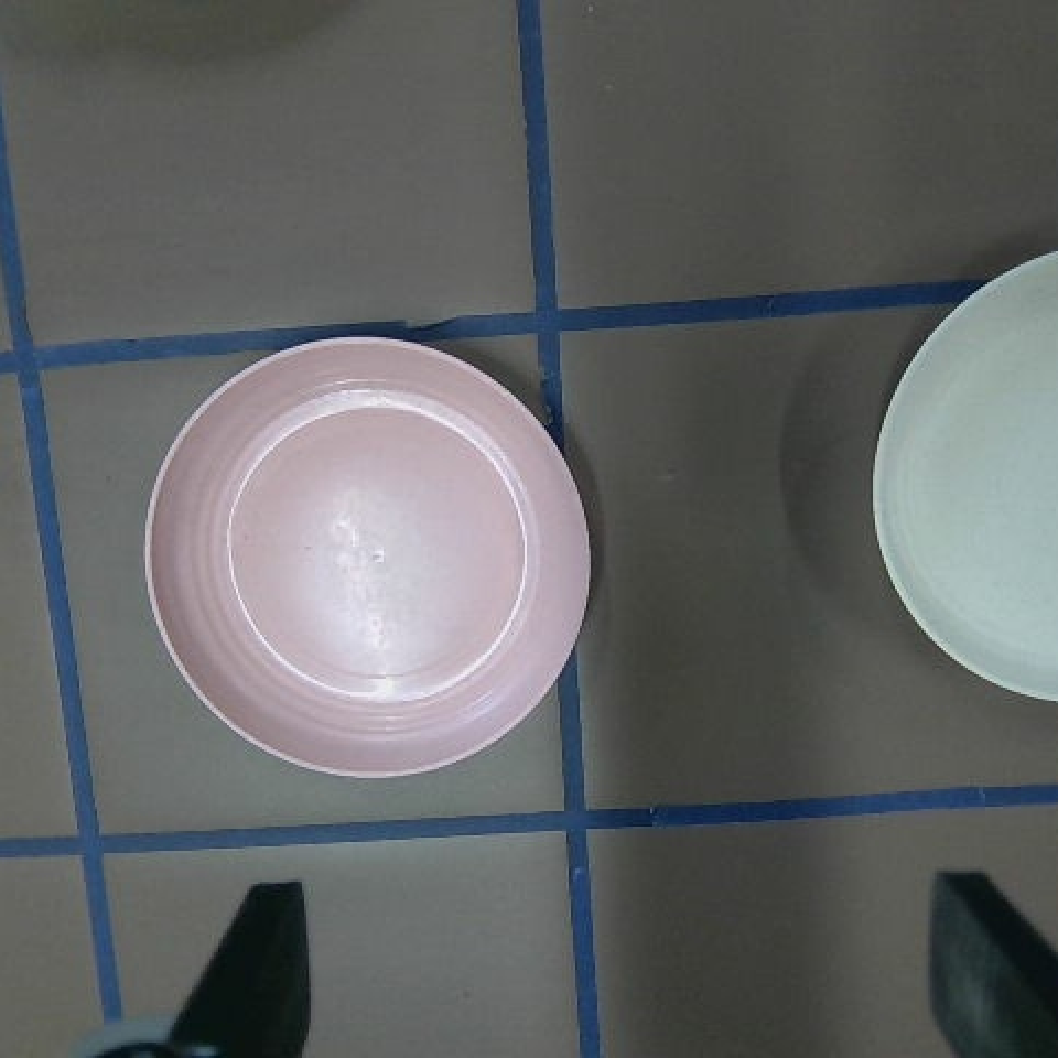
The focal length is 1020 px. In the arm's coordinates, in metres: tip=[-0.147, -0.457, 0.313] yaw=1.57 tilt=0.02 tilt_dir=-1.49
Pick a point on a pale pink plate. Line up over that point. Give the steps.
Pale pink plate: pixel (366, 552)
Where the gripper would land: (578, 578)
Gap right in the picture: about -0.100 m
Gap up in the picture: about 0.014 m
Picture right, in the arm's axes = (cos(yaw), sin(yaw)) = (cos(1.57), sin(1.57)) = (0.001, 1.000)
Picture up, in the arm's axes = (-sin(yaw), cos(yaw)) = (-1.000, 0.001)
Move = gap right * picture right + gap up * picture up = -0.100 * (0.001, 1.000) + 0.014 * (-1.000, 0.001) = (-0.014, -0.100) m
Goal = tip + move = (-0.147, -0.457) + (-0.014, -0.100) = (-0.161, -0.557) m
Length of the move = sqrt((-0.014)^2 + (-0.100)^2) = 0.101 m
Lined up before the move (within 0.02 m)? 0.101 >= 0.02, so no
